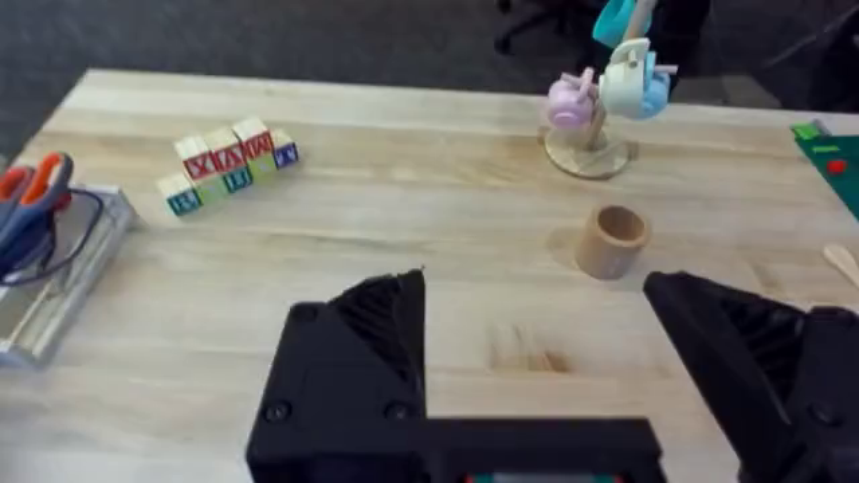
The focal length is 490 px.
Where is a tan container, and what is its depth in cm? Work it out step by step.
Pixel: (615, 236)
Edges: (594, 277), (629, 209)
Size in pixels = sqrt((629 - 594)**2 + (277 - 209)**2) = 76 px
True size ~ 7.5 cm
Depth = focal length * true size / size in pixels = 490 * 7.5 / 76 = 48.4 cm
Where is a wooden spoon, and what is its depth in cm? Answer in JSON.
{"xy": [836, 254], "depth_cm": 52.3}
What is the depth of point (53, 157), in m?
0.46
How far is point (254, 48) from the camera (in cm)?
224.2
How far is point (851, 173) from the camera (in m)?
0.60
